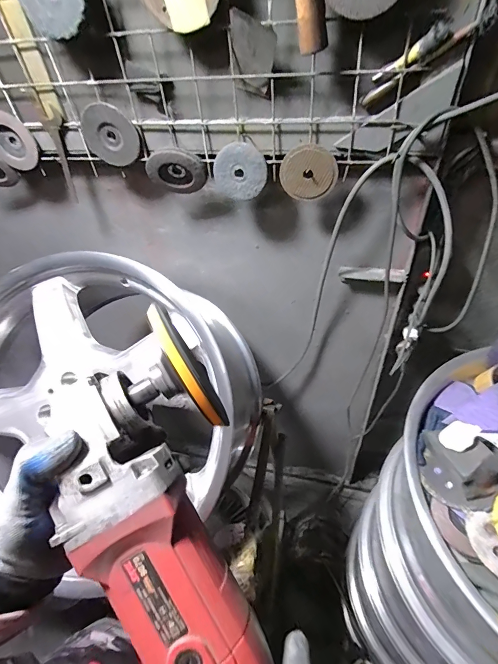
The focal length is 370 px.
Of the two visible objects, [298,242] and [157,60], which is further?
[298,242]

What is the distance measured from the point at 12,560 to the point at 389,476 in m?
0.63

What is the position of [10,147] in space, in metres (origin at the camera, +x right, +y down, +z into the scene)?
(-0.428, -0.331, 0.658)

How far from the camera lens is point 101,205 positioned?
767 mm

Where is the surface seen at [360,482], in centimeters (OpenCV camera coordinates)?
(38.4, 51.8, 125.9)

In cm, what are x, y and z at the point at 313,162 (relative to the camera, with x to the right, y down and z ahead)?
(9.6, -25.3, 54.7)

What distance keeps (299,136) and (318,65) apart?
0.09 meters

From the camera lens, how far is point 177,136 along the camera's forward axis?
1.898 ft

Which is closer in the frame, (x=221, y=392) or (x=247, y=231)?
(x=221, y=392)

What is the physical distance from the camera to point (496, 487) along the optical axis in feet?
1.55

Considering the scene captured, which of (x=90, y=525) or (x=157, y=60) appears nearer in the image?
(x=90, y=525)

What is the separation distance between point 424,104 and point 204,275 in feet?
1.73

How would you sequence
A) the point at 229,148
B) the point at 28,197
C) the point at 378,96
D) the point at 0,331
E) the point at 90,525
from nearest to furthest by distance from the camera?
the point at 90,525, the point at 378,96, the point at 229,148, the point at 0,331, the point at 28,197

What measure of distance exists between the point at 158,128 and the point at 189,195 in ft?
0.41

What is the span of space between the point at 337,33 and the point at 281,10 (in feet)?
0.25

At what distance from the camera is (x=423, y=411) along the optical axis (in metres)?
0.58

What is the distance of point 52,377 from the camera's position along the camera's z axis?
0.59 meters

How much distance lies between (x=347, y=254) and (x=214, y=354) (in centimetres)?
32.4

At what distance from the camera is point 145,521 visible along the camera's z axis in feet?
0.85

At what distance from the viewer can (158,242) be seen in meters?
0.81

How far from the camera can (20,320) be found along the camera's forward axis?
63.8 centimetres

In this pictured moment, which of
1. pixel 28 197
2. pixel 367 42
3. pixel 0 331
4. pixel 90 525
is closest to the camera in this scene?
pixel 90 525

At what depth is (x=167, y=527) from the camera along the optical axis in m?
0.26
